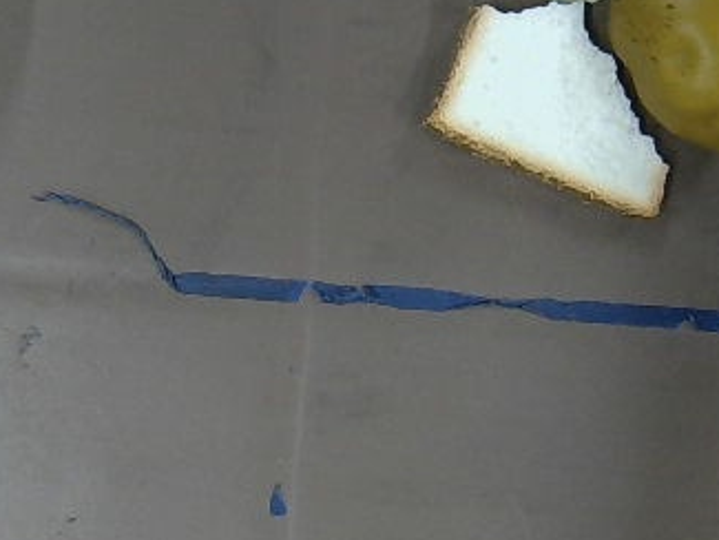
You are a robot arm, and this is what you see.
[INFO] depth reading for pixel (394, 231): 464 millimeters
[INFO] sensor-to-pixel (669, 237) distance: 476 millimeters
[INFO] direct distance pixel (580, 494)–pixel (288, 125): 213 millimeters
